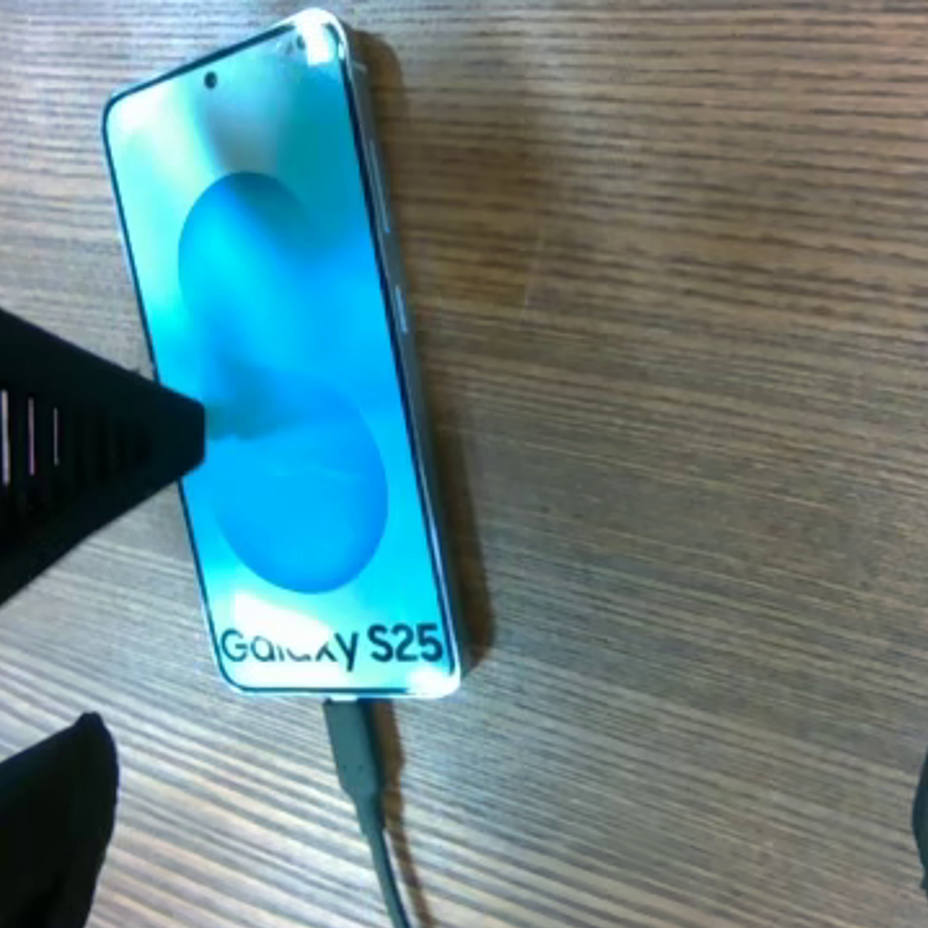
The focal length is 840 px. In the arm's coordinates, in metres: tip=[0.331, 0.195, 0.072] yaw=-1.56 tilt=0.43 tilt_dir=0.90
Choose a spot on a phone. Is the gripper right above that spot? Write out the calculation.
Phone: pixel (241, 138)
Spot straight below the gripper: (654, 571)
Error right in the image ≈ -0.089 m
Error up in the image ≈ 0.089 m
Image right, in the arm's axes = (cos(yaw), sin(yaw)) = (cos(-1.56), sin(-1.56)) = (0.011, -1.000)
Image up, in the arm's axes = (-sin(yaw), cos(yaw)) = (1.000, 0.011)
Move = error right × image right + error up × image up = -0.089 × (0.011, -1.000) + 0.089 × (1.000, 0.011) = (0.088, 0.090) m
Target = tip + move = (0.331, 0.195) + (0.088, 0.090) = (0.419, 0.285) m
Length of the move = √(0.088² + 0.090²) = 0.126 m
Lined up (within 0.02 m)? 0.126 ≥ 0.02, so no
